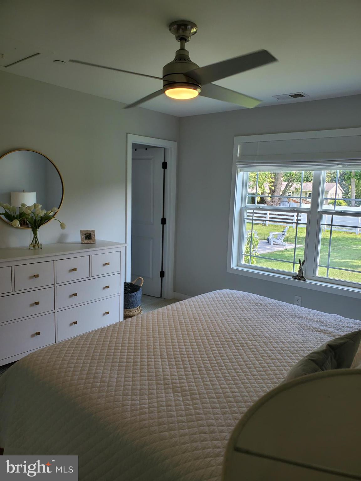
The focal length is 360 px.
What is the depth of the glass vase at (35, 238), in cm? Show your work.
Endpoints: (36, 228), (35, 249)
Real span ≈ 18.5 cm
Apparent span = √((36 - 35)² + (249 - 228)²) = 21 px
Depth = focal length · real span / apparent span = 360 · 18.5 / 21 = 317.1 cm
